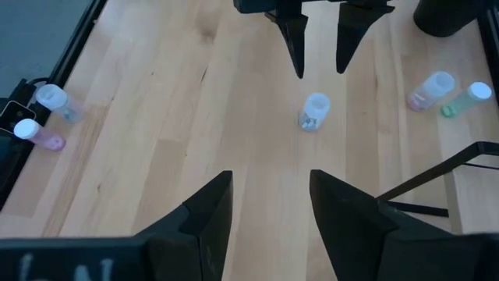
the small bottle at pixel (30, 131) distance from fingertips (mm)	366
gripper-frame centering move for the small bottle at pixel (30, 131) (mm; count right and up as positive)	[-295, -50]
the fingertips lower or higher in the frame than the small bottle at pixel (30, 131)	lower
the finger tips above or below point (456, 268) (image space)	above
